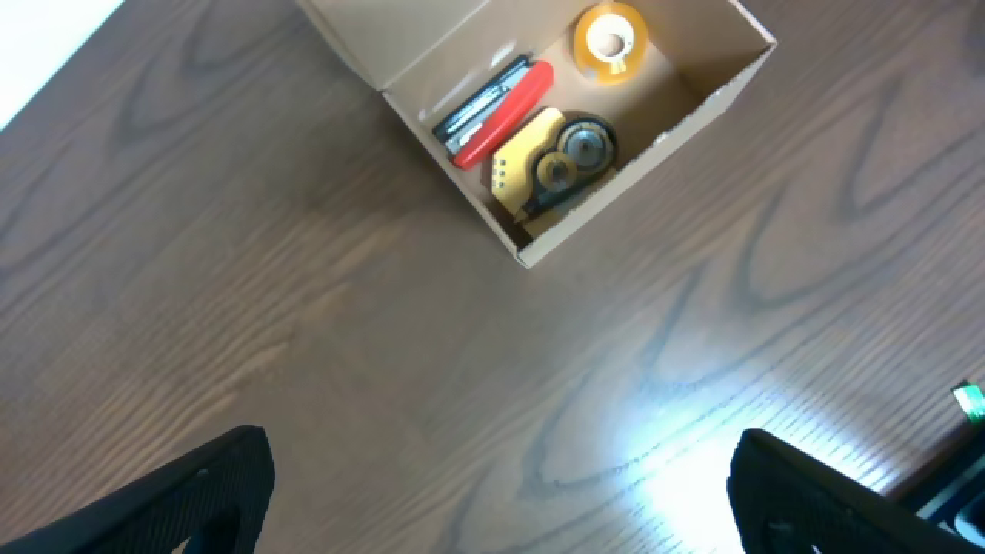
> How far forward of the tool tip is the box at (425,46), along the tool axis (millimetres)? No need to be exact.
267 mm
> Does the box at (425,46) appear on the left or right relative to the tool tip?
Left
> In the camera's picture, would you move the gripper up or down to point at the box at (425,46)?
Up
